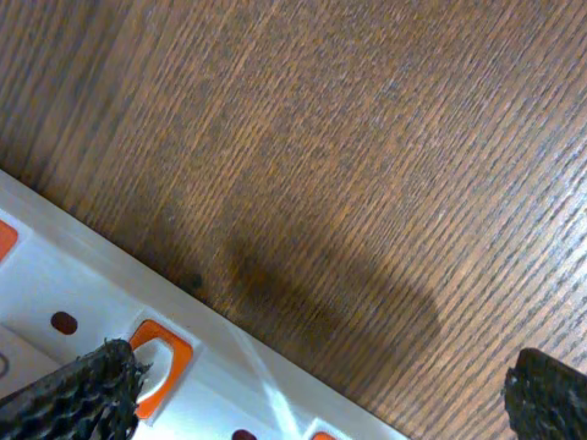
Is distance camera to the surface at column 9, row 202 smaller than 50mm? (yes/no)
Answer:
No
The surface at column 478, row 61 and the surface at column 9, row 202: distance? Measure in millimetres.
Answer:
132mm
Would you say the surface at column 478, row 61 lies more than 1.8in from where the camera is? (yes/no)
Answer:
Yes
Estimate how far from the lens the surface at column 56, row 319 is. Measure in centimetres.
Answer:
10.6cm
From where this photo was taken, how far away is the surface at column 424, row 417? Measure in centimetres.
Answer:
12.0cm
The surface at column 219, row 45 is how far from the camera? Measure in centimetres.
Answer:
11.2cm
